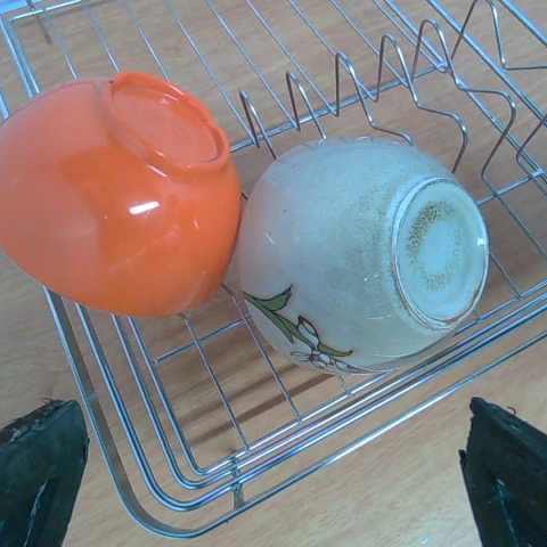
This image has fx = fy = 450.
Operator: The white flower-painted bowl located at x=361, y=247: left or right of the hand? Reply in plain English.
Robot: For the white flower-painted bowl located at x=361, y=247, it's right.
Operator: How far must I push the gripper forward so the fingertips line up with the orange bowl located at x=106, y=182 (centimeters)? Reply in plain English.
Robot: Looks like 8.8 cm.
Operator: Looking at the image, how far left or right of the fingertips is the orange bowl located at x=106, y=182 (centimeters)? Reply in plain English.
Robot: 6.1 cm to the left.
Operator: Which way should you move, and how far in each direction, so you point directly at the rack located at x=197, y=450 (centimeters)? Reply in plain English.
Robot: The offset is 4.2 cm to the left and 12.6 cm down.
